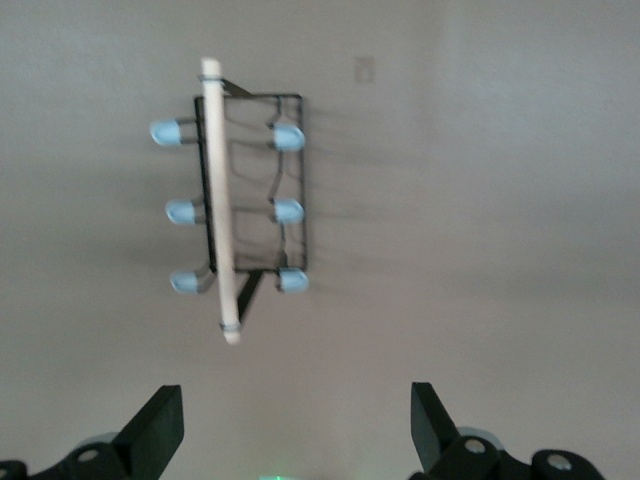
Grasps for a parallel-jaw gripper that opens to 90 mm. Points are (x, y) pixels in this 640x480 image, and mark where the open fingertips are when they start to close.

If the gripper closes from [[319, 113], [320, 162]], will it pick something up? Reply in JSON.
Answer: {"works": false, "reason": "slips"}

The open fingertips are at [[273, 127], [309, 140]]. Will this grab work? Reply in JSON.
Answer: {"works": true}

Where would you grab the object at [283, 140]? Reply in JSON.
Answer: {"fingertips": [[290, 115], [291, 158]]}

